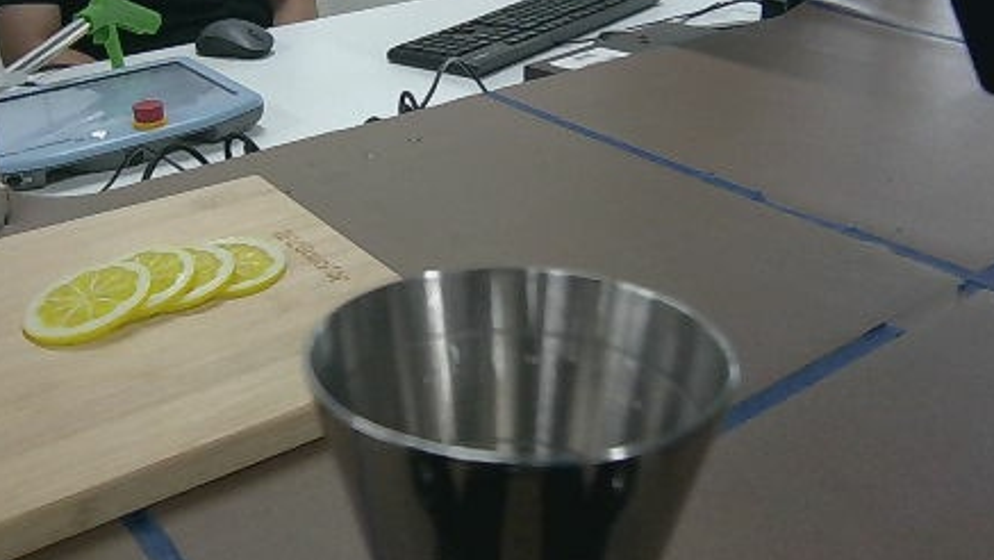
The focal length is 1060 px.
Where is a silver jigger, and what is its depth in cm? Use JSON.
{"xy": [522, 417], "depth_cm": 14.5}
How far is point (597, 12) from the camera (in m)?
1.401
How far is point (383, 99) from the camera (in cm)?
116.2
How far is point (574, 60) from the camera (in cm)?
102.3
